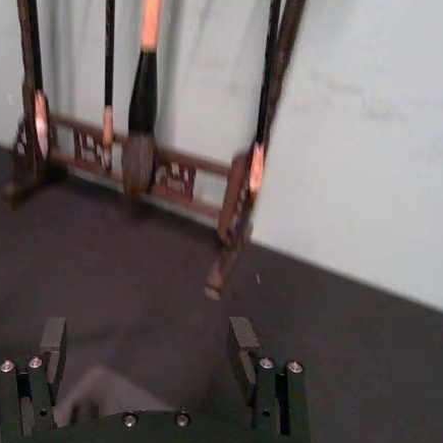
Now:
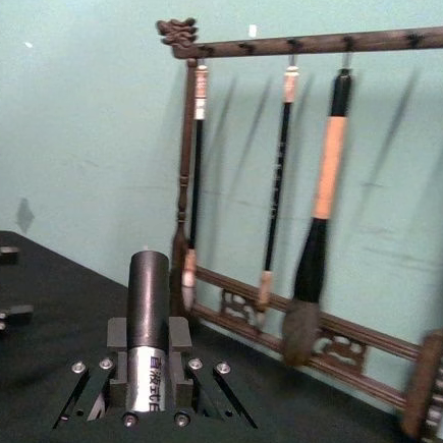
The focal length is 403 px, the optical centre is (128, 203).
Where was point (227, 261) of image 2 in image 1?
[85, 105]
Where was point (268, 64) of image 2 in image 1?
out of view
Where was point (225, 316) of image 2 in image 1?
[80, 158]
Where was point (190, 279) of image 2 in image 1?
[43, 126]
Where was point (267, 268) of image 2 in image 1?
[108, 105]
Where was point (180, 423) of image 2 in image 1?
on the gripper
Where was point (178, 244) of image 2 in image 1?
[29, 90]
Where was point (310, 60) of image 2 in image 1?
out of view
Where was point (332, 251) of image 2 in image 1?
[174, 86]
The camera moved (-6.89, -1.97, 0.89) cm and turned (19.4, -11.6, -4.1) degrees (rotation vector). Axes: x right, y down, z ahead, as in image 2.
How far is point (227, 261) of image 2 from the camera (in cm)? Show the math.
Same point in image 1: (85, 105)
Lens distortion: small
Without the rotation = (85, 105) rotated by (-19.4, 11.6, 4.1) degrees = (170, 244)
Parallax in x = 170 - 227 = -57 px
Pixels from centre = 170 - 128 = 42 px
Depth = (focal length * move right - pixels from centre * move ahead) / parallax = (403 * (-6.89) - 42 * 0.89) / (-57) = (-2776.67 - 37.38) / (-57) = -2814.05 / (-57) = 49.4 cm
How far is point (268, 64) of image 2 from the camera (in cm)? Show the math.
Same point in image 1: out of view, so can't triangulate
Depth ≈ 40.9 cm
